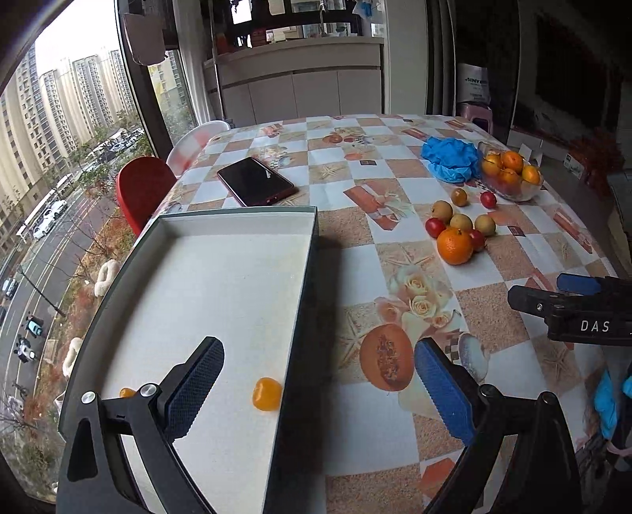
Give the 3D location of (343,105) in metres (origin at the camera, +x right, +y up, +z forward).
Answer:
(0.166, 1.096, 1.352)

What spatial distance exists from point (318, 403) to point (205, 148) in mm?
587

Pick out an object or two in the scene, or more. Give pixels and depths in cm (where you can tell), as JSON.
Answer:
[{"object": "red chair", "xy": [140, 192], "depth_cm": 71.5}, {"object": "shallow dark-rimmed box", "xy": [301, 278]}, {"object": "small yellow-orange fruit", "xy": [268, 394], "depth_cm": 13.8}, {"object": "dark phone", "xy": [256, 181], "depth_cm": 33.7}]

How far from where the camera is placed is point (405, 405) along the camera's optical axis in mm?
143

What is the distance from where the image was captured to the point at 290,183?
0.321 m

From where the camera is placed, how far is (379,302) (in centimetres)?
19.9

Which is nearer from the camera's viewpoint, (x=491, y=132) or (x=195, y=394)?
(x=195, y=394)

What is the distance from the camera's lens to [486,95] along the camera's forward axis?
108.5 centimetres

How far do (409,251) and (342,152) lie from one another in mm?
251

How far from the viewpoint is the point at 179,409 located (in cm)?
6.4

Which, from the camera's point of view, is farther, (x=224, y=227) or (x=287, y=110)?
(x=287, y=110)

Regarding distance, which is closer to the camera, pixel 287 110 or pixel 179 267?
pixel 179 267

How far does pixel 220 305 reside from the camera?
0.679ft

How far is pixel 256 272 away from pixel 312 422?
14.4 centimetres

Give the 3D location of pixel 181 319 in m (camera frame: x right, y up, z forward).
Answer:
(-0.129, -0.046, 0.199)

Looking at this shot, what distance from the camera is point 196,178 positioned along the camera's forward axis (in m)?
0.391

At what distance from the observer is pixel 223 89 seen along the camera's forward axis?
3.840ft

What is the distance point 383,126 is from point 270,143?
0.267 metres
